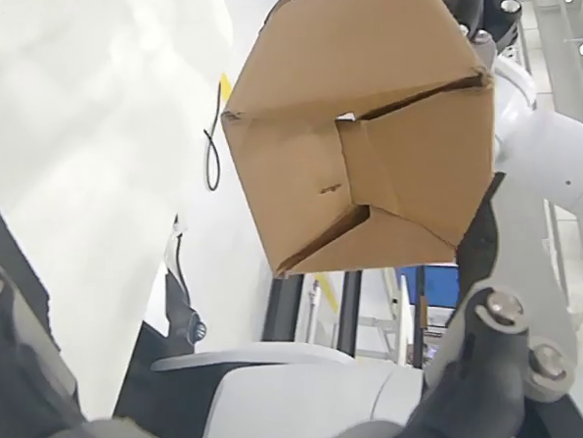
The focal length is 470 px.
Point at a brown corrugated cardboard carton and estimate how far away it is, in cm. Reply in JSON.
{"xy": [360, 104], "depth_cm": 14.5}
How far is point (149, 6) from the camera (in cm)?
45.3
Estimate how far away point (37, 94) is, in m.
0.32
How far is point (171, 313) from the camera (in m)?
0.94
